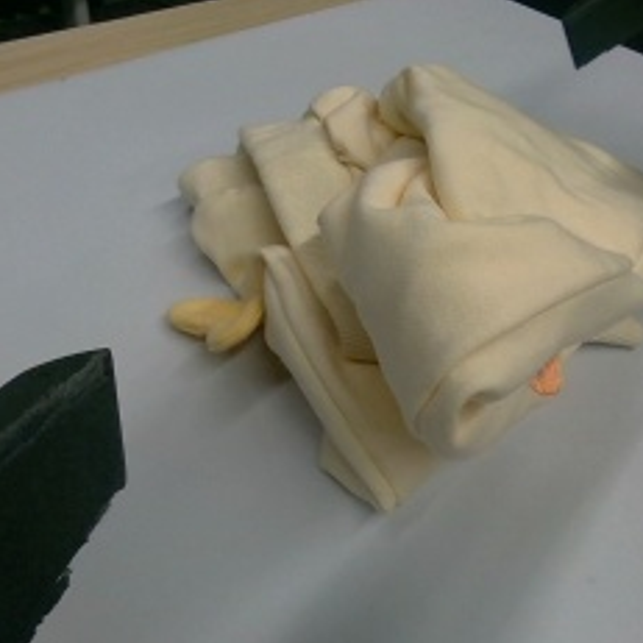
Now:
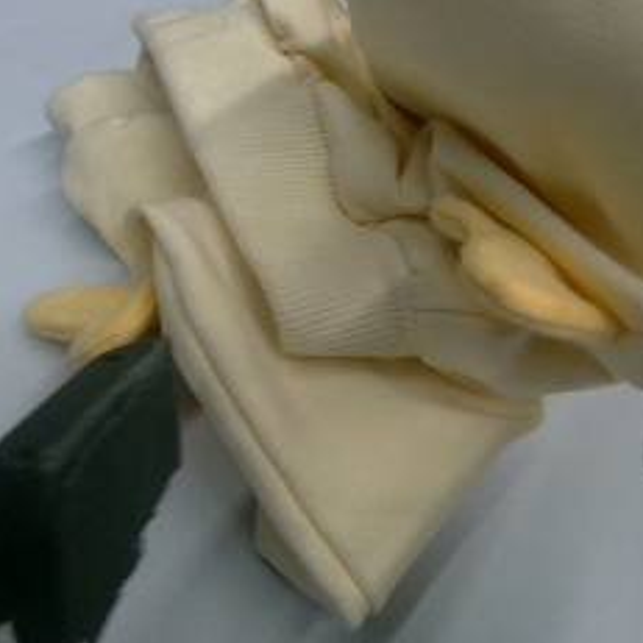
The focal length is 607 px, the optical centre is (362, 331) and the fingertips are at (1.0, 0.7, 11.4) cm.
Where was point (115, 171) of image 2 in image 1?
[230, 224]
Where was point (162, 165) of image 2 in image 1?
[258, 222]
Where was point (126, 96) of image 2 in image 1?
[236, 174]
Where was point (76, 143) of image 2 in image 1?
[204, 204]
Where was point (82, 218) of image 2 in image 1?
[204, 255]
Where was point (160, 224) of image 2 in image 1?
[272, 262]
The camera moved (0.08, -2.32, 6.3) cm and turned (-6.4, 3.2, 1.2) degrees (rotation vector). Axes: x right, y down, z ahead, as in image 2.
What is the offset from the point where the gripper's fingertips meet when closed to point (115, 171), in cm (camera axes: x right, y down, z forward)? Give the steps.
Match in image 1: (230, 224)
Lens distortion: small
Corrected for the turn = (230, 224) rotated by (6.4, -3.2, -1.2) degrees = (187, 154)
Disparity in x = 187 - 115 = 72 px
Pixels from centre = 187 - 362 = -175 px
Depth = (focal length * move right - pixels from centre * move ahead) / disparity = (607 * 0.08 - (-175) * 6.3) / 72 = (48.56 - (-1102.5)) / 72 = 1151.06 / 72 = 16.0 cm
Right of the camera = (x - centre x) * depth / focal length = (115 - 362) * 16.0 / 607 = -6.5 cm
Down from the camera = (y - centre y) * depth / focal length = (171 - 331) * 16.0 / 607 = -4.2 cm
From the fingertips = (right, down, depth) - fingertips = (-6.5, -4.2, 16.0) - (1.0, 0.7, 11.4) = (-7.5, -4.9, 4.6) cm
Between the fingers? no
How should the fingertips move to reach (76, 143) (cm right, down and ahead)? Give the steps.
Match in image 1: (204, 204)
Lens distortion: small
Corrected for the turn = (204, 204) rotated by (6.4, -3.2, -1.2) degrees = (158, 132)
Disparity in x = 158 - 76 = 82 px
Pixels from centre = 158 - 362 = -204 px
Depth = (focal length * move right - pixels from centre * move ahead) / disparity = (607 * 0.08 - (-204) * 6.3) / 82 = (48.56 - (-1285.2)) / 82 = 1333.76 / 82 = 16.3 cm
Right of the camera = (x - centre x) * depth / focal length = (76 - 362) * 16.3 / 607 = -7.7 cm
Down from the camera = (y - centre y) * depth / focal length = (143 - 331) * 16.3 / 607 = -5.0 cm
From the fingertips = (right, down, depth) - fingertips = (-7.7, -5.0, 16.3) - (1.0, 0.7, 11.4) = (-8.7, -5.7, 4.9) cm
Between the fingers? no
